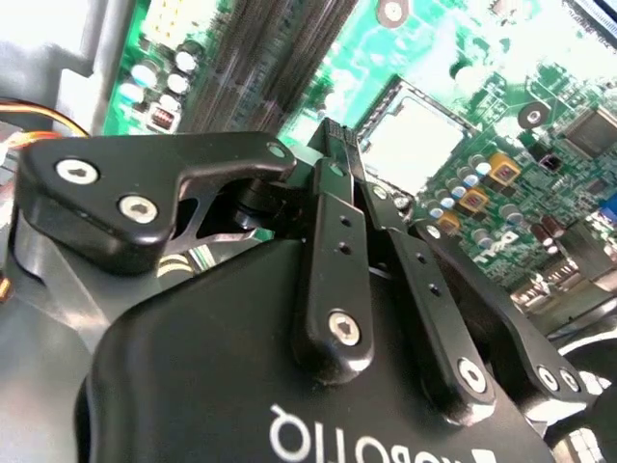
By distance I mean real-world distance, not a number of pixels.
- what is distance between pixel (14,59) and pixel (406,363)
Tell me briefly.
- Straight line: 19.5 cm.
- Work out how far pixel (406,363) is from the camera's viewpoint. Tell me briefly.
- It's roughly 7.8 cm from the lens.
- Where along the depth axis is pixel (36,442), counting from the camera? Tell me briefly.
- Maybe 18.9 cm.
